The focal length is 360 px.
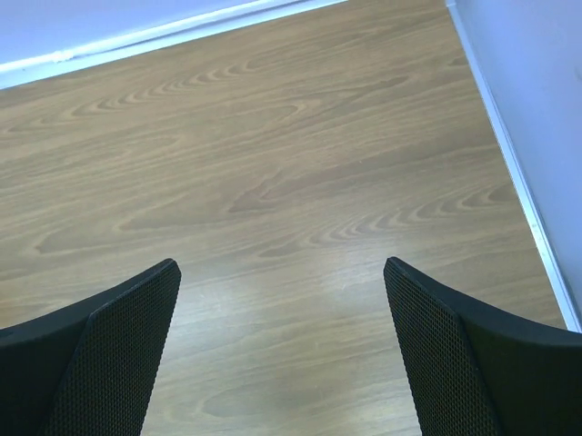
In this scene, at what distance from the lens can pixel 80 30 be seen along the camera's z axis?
1.560 ft

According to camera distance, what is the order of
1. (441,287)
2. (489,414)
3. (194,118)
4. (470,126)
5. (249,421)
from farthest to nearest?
1. (194,118)
2. (470,126)
3. (249,421)
4. (441,287)
5. (489,414)

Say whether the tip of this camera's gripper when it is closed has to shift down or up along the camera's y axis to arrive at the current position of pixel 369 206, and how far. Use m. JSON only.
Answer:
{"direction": "up", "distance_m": 0.035}

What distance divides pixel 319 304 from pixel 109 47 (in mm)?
443

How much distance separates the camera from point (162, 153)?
43.9 centimetres

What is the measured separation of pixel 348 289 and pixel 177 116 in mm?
295

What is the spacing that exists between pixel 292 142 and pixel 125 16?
28.6 cm

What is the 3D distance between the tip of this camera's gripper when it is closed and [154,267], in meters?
0.049

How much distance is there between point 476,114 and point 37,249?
54.0cm

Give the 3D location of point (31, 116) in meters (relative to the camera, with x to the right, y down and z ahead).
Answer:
(-0.350, -0.139, 0.475)

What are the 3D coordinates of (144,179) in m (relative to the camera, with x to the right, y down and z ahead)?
(-0.180, -0.050, 0.433)

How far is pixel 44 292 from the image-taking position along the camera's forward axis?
414 mm

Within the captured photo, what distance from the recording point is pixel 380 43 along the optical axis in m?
0.442

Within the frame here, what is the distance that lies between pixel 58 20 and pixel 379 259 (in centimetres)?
49.8

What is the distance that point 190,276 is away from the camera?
0.399m

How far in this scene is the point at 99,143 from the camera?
45.3 centimetres

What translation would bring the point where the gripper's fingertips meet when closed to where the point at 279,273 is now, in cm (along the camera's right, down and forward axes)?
(-0.9, 3.8, 23.9)

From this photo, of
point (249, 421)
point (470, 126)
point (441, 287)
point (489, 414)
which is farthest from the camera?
point (470, 126)

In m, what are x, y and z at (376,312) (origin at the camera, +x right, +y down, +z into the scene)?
(0.086, 0.095, 0.368)

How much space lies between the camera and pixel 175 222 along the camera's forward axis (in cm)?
41.5

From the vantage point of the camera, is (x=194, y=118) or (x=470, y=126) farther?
(x=194, y=118)

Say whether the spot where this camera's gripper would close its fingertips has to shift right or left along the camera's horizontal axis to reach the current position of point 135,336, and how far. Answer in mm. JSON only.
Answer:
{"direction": "left", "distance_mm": 43}

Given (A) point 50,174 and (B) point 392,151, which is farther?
(A) point 50,174

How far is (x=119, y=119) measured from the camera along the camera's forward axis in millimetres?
458

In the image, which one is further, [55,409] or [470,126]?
[470,126]

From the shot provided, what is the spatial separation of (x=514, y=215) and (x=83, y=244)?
485mm

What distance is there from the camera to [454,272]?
0.369 metres
